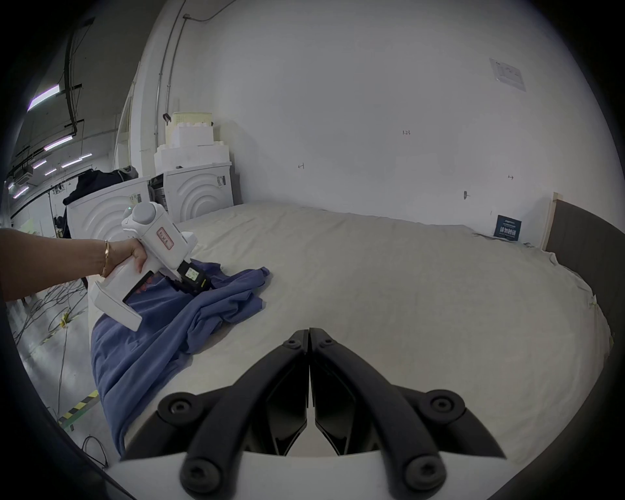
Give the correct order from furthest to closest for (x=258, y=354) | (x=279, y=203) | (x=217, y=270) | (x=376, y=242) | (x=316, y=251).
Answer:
(x=279, y=203) → (x=376, y=242) → (x=316, y=251) → (x=217, y=270) → (x=258, y=354)

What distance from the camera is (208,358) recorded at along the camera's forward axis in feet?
0.704

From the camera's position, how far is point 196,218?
94.6 centimetres

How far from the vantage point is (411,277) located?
0.387 m

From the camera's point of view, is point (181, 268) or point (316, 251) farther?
point (316, 251)

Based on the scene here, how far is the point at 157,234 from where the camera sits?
21.2 cm

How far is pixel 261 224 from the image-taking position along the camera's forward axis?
2.536 feet

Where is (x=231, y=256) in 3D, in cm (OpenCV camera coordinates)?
(-23.8, 1.7, 50.6)

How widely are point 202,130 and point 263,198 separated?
726 mm

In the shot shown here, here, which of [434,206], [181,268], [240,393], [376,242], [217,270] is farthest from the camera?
[434,206]

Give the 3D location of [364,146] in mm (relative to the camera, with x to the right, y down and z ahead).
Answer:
(278, -567, 882)

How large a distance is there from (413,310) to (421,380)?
0.140 metres

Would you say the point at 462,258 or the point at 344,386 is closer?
the point at 344,386

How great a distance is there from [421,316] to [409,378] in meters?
0.126

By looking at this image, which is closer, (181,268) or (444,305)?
(181,268)

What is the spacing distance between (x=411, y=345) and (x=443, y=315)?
4.07 inches

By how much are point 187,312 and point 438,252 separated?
65.0 centimetres

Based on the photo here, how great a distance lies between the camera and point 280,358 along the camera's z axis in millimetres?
72

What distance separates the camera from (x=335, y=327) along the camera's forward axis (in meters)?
0.277

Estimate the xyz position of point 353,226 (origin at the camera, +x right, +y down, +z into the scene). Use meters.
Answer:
(0.166, -0.098, 0.736)

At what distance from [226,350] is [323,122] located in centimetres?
116.1

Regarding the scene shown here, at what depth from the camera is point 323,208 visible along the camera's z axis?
3.779 feet

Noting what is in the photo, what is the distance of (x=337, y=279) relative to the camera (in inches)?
15.53
